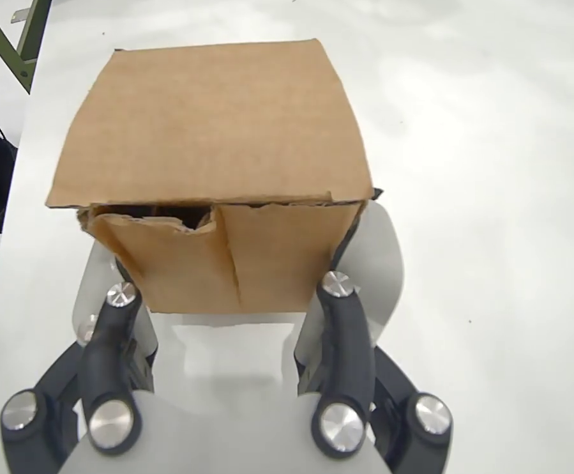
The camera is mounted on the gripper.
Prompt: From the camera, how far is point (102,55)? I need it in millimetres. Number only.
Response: 241

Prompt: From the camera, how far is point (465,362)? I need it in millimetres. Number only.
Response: 159

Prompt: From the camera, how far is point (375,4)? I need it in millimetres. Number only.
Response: 272

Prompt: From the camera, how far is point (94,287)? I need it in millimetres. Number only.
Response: 87

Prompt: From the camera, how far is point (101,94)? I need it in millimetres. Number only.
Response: 79

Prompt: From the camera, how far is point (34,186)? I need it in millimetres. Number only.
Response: 187

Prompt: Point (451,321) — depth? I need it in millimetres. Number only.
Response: 167

